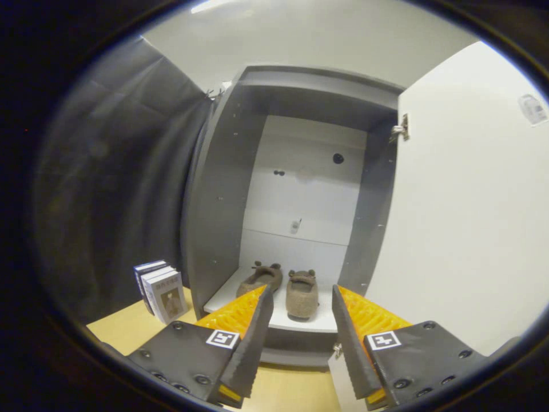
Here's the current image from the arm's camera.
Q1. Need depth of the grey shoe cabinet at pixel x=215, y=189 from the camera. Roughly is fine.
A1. 15 in

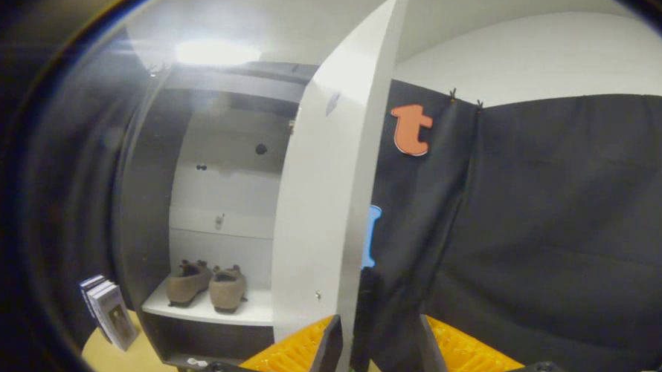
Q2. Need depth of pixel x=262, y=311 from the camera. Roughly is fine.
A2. 20 in

